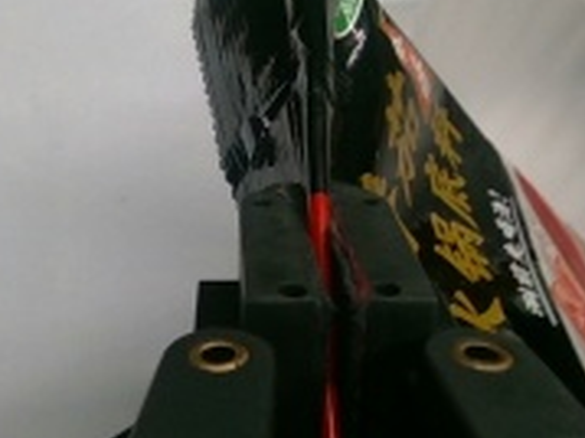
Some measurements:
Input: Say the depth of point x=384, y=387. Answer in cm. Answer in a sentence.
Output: From where the picture was taken, point x=384, y=387 is about 8.1 centimetres away.
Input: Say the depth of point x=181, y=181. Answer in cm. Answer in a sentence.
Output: From where the picture was taken, point x=181, y=181 is about 25.2 centimetres away.
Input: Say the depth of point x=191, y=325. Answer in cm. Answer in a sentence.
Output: From where the picture was taken, point x=191, y=325 is about 22.0 centimetres away.
